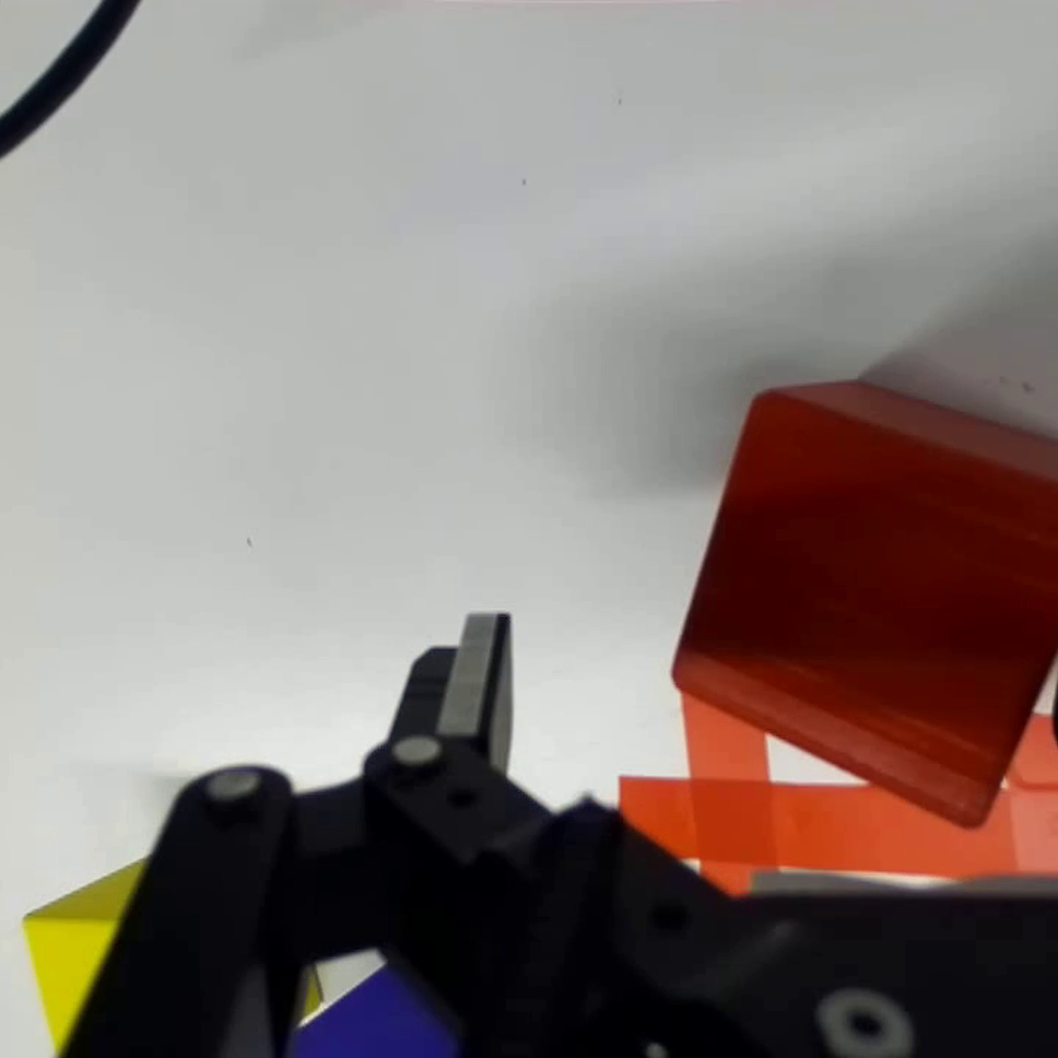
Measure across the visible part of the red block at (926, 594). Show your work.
True size ≈ 5.2 cm
Opposite edges: (721, 509), (1056, 649)
Size in the image = √((1056 − 721)² + (649 − 509)²) = 363 px
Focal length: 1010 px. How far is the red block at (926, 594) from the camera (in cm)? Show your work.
Depth = focal length × true size ÷ size in the image = 1010 × 5.2 ÷ 363 = 14.5 cm
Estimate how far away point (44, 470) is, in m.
0.320
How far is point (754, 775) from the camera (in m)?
0.209
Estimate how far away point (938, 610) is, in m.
0.145
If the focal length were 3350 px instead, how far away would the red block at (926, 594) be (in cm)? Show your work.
Depth = focal length × true size ÷ size in the image = 3350 × 5.2 ÷ 363 = 48.0 cm
